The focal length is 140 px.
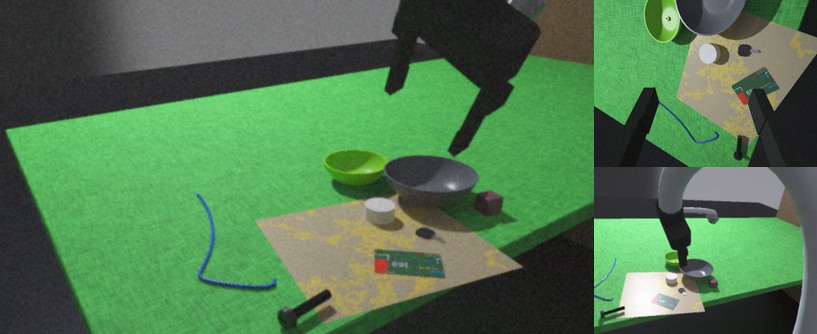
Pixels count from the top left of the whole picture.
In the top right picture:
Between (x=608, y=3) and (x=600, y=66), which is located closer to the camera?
(x=608, y=3)

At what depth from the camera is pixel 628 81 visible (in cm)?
52.3

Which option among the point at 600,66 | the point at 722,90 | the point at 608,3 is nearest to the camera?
the point at 722,90

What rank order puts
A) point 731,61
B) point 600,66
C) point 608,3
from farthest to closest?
point 600,66 > point 608,3 > point 731,61

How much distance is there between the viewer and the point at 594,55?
1.910 ft

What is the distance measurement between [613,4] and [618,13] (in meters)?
0.031

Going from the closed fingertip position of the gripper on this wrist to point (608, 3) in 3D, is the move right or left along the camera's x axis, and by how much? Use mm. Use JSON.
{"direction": "left", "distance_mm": 314}

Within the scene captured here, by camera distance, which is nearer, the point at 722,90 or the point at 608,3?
the point at 722,90

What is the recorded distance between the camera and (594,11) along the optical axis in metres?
0.494

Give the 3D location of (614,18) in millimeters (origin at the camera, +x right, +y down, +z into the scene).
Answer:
(-298, -214, 454)

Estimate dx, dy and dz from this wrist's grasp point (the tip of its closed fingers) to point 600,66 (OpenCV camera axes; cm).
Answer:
(-44.0, -8.6, 43.3)

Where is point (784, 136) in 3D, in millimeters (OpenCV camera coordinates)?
(60, 40, 104)

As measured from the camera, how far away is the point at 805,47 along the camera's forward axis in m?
0.239

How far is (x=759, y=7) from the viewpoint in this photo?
0.833 feet

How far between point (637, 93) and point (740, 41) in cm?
41.8

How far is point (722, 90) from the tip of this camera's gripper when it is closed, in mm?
194

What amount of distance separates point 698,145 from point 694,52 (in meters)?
0.292

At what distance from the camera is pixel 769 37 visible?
0.856 ft

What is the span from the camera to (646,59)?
0.440 metres

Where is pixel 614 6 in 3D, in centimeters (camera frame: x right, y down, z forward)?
(-28.7, -24.5, 43.7)

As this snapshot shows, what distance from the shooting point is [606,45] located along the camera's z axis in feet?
1.711

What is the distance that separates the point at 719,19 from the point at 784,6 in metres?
0.119

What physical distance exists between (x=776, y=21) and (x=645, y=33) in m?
0.347

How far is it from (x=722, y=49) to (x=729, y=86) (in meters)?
0.086

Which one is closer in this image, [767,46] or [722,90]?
[767,46]

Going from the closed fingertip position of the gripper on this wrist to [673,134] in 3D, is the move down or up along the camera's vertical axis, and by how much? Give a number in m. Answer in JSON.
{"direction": "down", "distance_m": 0.168}

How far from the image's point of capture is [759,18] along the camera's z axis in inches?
10.22
